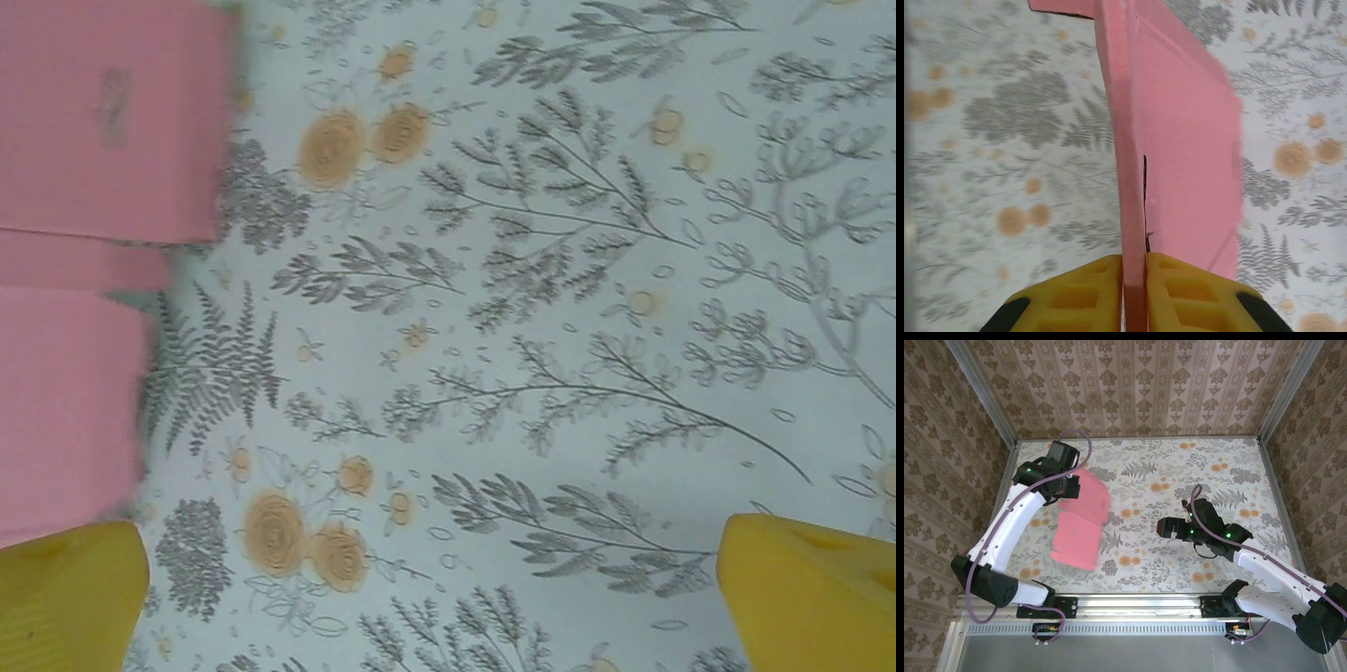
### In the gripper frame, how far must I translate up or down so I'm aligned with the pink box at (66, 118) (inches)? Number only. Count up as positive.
1.8

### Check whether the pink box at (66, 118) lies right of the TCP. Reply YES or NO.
NO

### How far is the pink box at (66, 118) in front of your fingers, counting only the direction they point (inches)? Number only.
8.8

